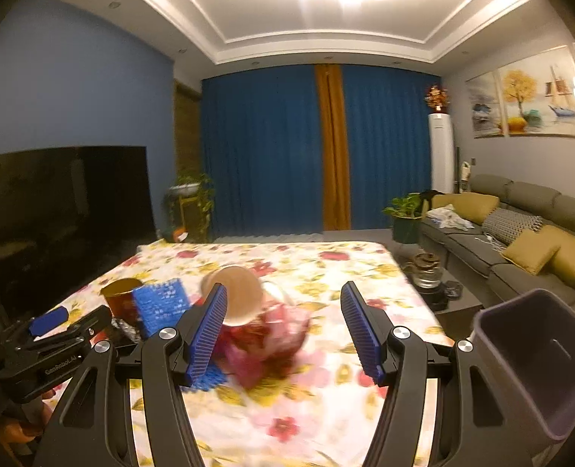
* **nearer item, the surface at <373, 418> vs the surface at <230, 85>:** surface at <373, 418>
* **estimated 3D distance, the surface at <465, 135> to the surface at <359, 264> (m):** 3.18
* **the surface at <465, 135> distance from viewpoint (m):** 2.29
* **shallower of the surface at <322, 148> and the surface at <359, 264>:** surface at <359, 264>
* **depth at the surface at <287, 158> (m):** 3.03
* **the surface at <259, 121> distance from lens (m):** 2.92
